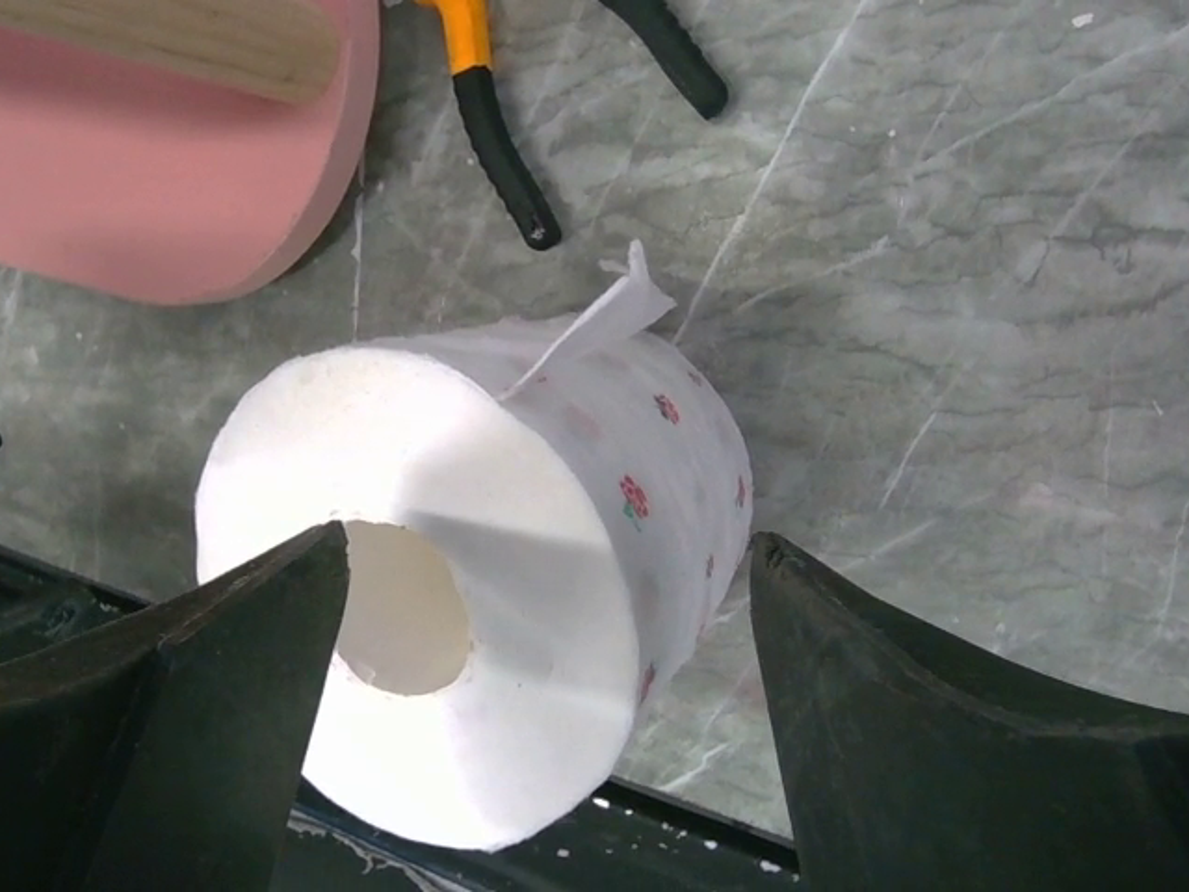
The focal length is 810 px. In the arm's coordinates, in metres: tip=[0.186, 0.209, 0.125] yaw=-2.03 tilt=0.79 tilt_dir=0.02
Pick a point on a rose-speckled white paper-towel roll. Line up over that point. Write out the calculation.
Rose-speckled white paper-towel roll: at (517, 450)
Where the gripper would land: (546, 540)
Gap right in the picture ≈ -0.006 m
Gap up in the picture ≈ 0.017 m
Picture right, in the arm's axes = (cos(yaw), sin(yaw)) = (cos(-2.03), sin(-2.03)) = (-0.443, -0.896)
Picture up, in the arm's axes = (-sin(yaw), cos(yaw)) = (0.896, -0.443)
Move = gap right · picture right + gap up · picture up = -0.006 · (-0.443, -0.896) + 0.017 · (0.896, -0.443) = (0.018, -0.002) m
Goal = tip + move = (0.186, 0.209) + (0.018, -0.002) = (0.204, 0.207) m
Distance to move = √(0.018² + (-0.002)²) = 0.018 m
Lined up before the move (within 0.02 m)? 0.018 < 0.02, so yes
